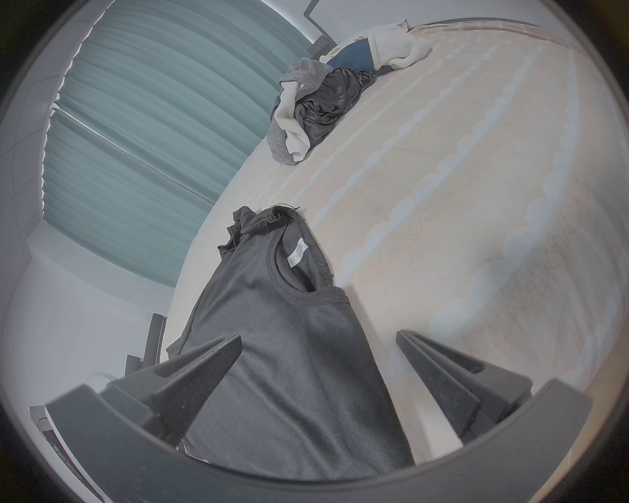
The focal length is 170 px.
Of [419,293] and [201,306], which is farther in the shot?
[201,306]

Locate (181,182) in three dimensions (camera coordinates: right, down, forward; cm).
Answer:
(-126.7, -65.8, 129.4)

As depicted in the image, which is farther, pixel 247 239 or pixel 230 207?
pixel 230 207

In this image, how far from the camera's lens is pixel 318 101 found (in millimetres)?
244

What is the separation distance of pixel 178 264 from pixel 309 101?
2.483 meters

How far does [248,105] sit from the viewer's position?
1.074 m

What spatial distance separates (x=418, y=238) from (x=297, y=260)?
116mm

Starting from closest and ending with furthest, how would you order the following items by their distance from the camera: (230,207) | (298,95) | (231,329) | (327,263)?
(327,263) → (231,329) → (298,95) → (230,207)

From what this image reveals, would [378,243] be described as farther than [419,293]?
Yes

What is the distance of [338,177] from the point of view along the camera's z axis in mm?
195

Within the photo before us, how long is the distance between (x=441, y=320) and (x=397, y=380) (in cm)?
4.1

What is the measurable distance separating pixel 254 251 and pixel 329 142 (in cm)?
22.0

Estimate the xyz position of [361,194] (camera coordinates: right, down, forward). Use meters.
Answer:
(0.047, -0.055, 0.157)

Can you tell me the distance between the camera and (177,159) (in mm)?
1153

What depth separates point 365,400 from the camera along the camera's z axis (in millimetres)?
76

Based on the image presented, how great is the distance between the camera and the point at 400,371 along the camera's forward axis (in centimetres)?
7.7

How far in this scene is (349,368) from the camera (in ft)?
0.302

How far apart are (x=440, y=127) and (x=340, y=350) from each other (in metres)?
0.215

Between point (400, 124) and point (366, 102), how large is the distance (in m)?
0.154

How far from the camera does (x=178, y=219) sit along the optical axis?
1523 millimetres

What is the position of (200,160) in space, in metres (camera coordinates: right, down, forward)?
(-1.023, -0.813, 1.242)

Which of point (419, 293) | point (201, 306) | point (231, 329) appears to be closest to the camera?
point (419, 293)

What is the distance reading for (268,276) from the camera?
0.198 meters
